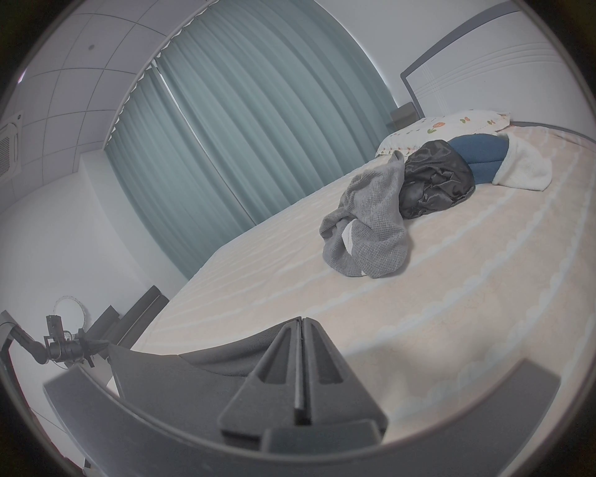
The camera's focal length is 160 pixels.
[request] Estimate how far from the lens the point at <261, 156> is. A rough figure will do.
[reply] 1.4 m.
[request] How much distance separates the camera from the point at <275, 265>? A rough figure will do.
[reply] 0.5 m.
[request] Please tell me the depth of the point at <259, 197> as seen from the camera. A rough figure will do.
[reply] 1.5 m.
[request] Tell me the depth offset from the point at <373, 341> to the point at <423, 174>. A rough figure will do.
[reply] 0.1 m.
